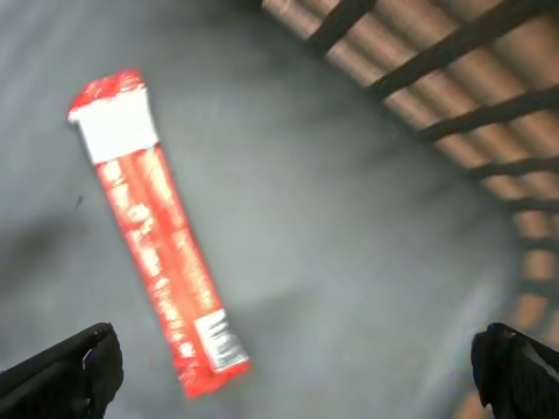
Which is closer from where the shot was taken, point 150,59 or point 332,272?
point 150,59

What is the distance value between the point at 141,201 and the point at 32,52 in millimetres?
82

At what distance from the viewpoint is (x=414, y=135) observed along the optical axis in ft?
0.697

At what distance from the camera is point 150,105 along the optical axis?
0.188 meters

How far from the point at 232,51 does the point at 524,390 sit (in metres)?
0.183

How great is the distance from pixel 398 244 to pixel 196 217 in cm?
11.5

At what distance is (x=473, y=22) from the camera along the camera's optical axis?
0.439 feet

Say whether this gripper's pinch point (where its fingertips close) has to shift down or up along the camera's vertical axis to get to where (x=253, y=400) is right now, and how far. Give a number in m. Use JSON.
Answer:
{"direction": "down", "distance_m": 0.070}

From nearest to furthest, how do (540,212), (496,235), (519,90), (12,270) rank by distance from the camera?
(519,90) < (12,270) < (540,212) < (496,235)

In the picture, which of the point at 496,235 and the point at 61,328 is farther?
the point at 496,235

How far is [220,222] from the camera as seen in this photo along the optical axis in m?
0.198

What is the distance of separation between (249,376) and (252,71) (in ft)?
0.529

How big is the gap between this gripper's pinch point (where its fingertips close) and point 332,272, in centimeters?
11.8

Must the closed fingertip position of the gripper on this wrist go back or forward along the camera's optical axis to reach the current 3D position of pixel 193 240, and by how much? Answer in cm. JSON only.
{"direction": "forward", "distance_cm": 10.1}

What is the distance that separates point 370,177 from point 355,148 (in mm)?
19

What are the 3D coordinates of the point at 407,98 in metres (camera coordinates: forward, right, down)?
(0.192, 0.066, -0.058)

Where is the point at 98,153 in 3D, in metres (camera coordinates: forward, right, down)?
(0.183, -0.085, -0.027)

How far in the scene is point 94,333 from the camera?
0.089m

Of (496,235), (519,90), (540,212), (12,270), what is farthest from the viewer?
(496,235)

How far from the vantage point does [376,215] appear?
0.214 m

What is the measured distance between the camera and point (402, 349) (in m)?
0.221

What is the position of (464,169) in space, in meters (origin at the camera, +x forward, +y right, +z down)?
(0.215, 0.109, -0.024)

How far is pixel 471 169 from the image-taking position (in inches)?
8.31

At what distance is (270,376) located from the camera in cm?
20.6

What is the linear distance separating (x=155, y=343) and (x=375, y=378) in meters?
0.126

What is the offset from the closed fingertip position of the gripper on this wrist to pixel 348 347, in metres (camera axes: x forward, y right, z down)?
(0.120, 0.035, 0.045)
